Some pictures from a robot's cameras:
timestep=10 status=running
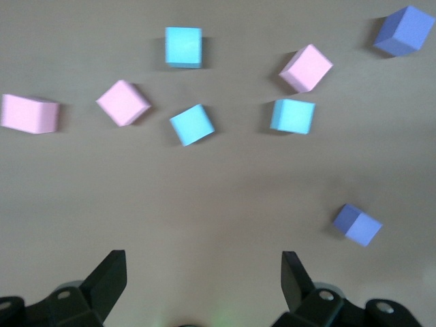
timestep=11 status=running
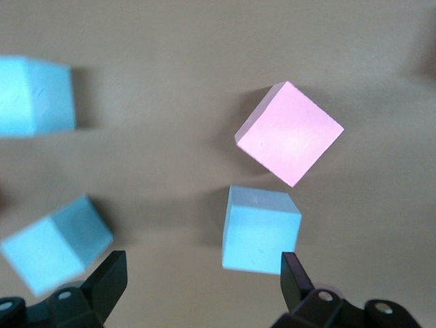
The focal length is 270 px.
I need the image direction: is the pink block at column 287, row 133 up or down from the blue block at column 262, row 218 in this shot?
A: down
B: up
B
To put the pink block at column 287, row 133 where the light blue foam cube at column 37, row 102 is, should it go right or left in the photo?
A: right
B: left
B
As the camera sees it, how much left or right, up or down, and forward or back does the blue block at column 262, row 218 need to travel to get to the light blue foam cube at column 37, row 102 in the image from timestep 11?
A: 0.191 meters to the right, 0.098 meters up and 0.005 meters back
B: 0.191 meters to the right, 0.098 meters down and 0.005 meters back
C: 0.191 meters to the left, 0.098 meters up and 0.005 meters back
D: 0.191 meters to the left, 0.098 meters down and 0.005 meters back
C
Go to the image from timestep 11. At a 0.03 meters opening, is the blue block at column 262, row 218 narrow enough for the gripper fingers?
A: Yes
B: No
B
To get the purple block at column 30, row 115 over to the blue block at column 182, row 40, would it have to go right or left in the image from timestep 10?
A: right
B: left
A
